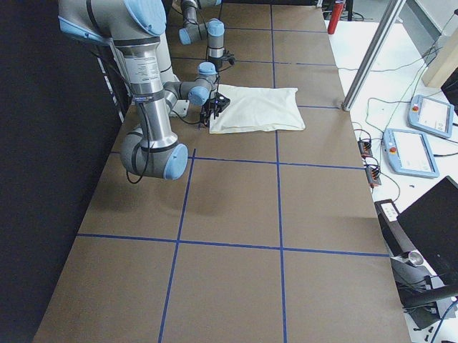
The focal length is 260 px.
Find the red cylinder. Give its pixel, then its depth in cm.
(336, 15), 197.5 cm
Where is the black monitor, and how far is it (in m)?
(431, 224), 0.870 m
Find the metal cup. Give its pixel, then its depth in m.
(416, 259), 1.060 m
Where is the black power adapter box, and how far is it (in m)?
(397, 241), 1.067 m
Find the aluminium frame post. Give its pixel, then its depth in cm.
(378, 43), 111.5 cm
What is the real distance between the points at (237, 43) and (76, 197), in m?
1.406
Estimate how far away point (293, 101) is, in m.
1.463
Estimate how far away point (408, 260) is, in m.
1.041
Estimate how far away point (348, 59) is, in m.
1.890
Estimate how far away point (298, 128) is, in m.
1.358
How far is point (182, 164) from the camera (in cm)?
84.5
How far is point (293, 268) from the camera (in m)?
0.961
